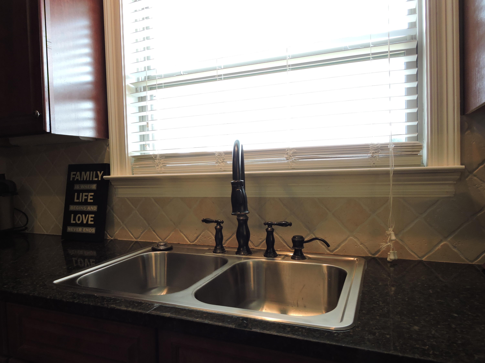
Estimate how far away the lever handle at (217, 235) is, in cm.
127.5
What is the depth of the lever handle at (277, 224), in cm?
116.5
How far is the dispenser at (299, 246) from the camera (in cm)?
112.0
